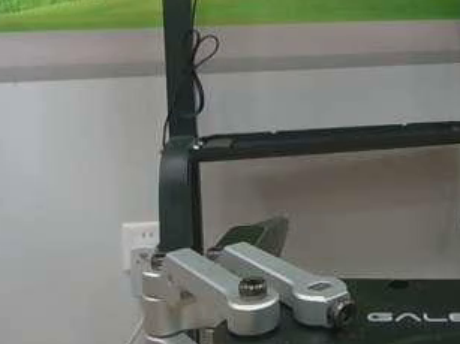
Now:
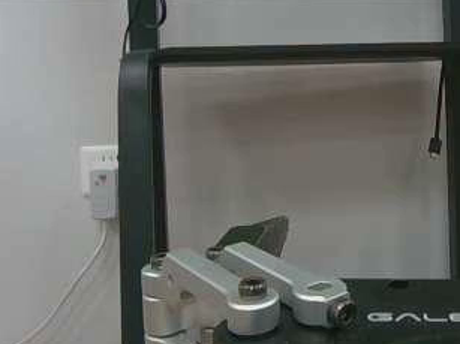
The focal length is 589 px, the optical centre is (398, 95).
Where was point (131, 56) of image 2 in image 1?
[170, 146]
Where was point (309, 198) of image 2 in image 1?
[345, 268]
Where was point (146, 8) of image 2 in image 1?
[184, 100]
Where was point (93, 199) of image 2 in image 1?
[134, 276]
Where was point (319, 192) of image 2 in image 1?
[355, 262]
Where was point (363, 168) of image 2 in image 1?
[398, 237]
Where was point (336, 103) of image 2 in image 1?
[371, 174]
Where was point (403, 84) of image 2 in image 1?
[438, 152]
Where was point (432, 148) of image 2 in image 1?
out of view
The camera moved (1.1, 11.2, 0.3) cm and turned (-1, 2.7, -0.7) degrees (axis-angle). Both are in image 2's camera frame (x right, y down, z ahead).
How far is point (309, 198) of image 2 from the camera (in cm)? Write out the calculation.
In image 1: (345, 268)
Lens distortion: small
Corrected for the turn = (345, 268) rotated by (1, -2.7, 0.7) degrees = (315, 257)
Parallax in y = 257 - 198 = 59 px
Pixels from centre = 257 - 95 = 162 px
Depth = (focal length * move down - pixels from centre * move ahead) / parallax = (589 * 11.2 - 162 * 0.3) / 59 = (6596.8 - 48.6) / 59 = 6548.2 / 59 = 111.0 cm
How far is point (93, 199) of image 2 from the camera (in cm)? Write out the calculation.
In image 1: (134, 276)
Lens distortion: small
Corrected for the turn = (134, 276) rotated by (1, -2.7, 0.7) degrees = (99, 265)
Parallax in y = 265 - 199 = 66 px
Pixels from centre = 265 - 95 = 170 px
Depth = (focal length * move down - pixels from centre * move ahead) / parallax = (589 * 11.2 - 170 * 0.3) / 66 = (6596.8 - 51) / 66 = 6545.8 / 66 = 99.2 cm
